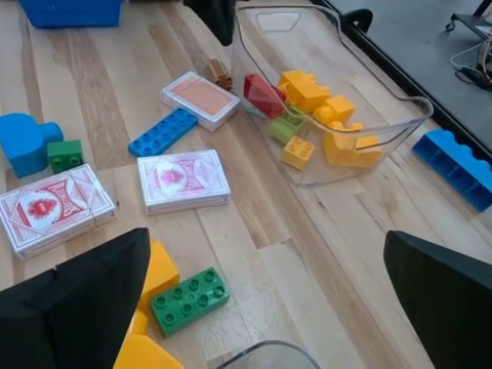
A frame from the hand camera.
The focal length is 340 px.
Suppose the small yellow brick located at (297,150) leans over sideways onto the blue brick located at (177,123). Which side of the small yellow brick located at (297,150) should be propped, left or right, camera's view? Answer: left
If the small yellow brick located at (297,150) should be pushed toward the blue brick located at (177,123), do the fingers go on its left or right side in the camera image? Answer: right
